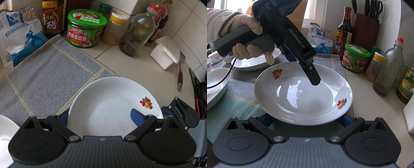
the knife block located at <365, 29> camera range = 28 centimetres
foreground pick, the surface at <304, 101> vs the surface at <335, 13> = The surface at <304, 101>
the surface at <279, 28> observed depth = 10 centimetres
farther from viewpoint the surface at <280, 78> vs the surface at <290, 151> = The surface at <280, 78>
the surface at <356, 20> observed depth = 28 centimetres
